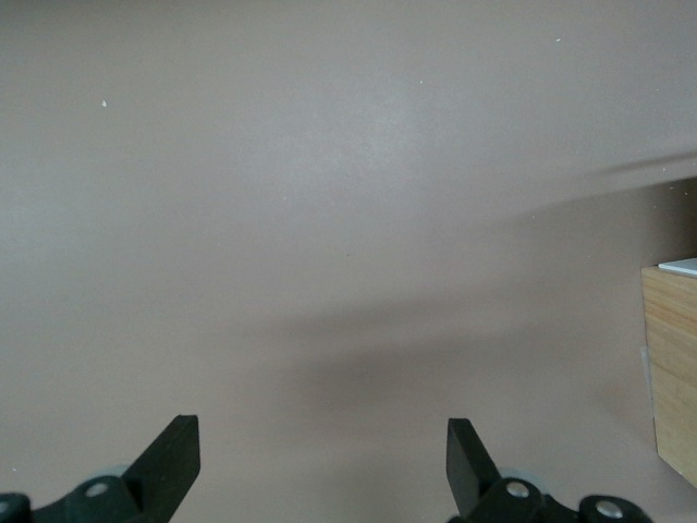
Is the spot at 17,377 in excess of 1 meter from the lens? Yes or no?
No
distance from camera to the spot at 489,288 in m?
0.543
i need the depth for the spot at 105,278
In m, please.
0.570
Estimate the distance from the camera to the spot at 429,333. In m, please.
0.556
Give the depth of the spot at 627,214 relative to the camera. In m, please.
0.520
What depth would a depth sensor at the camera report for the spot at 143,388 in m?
0.590
